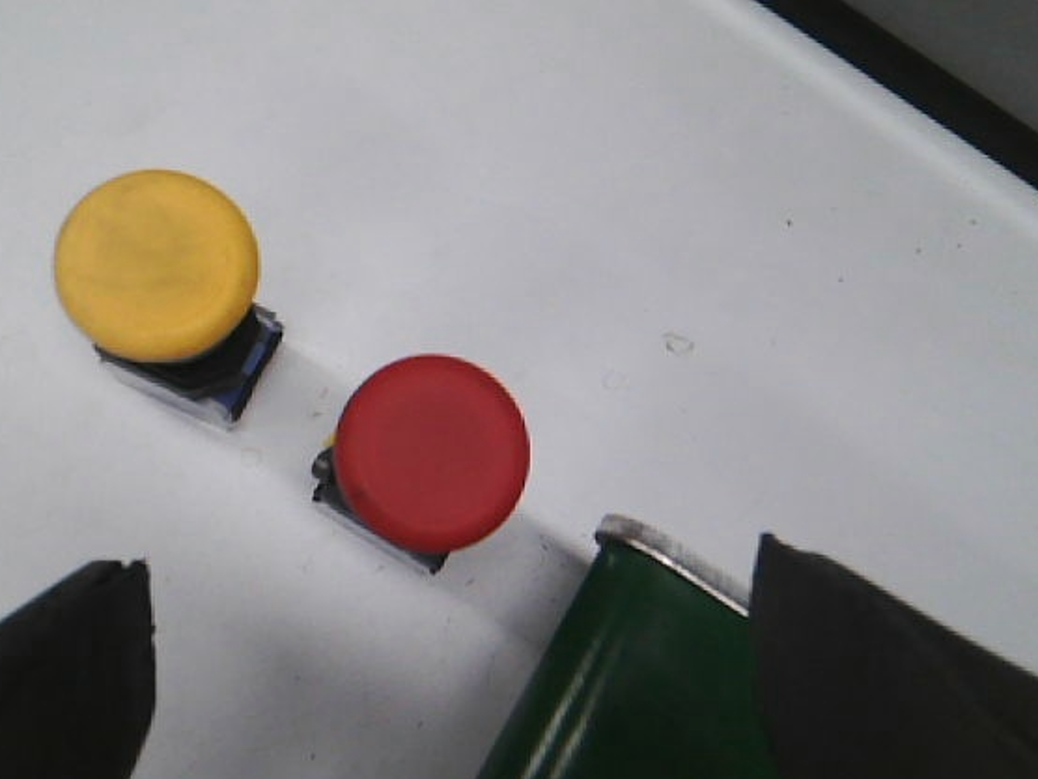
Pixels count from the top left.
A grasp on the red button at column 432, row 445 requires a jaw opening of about four centimetres.
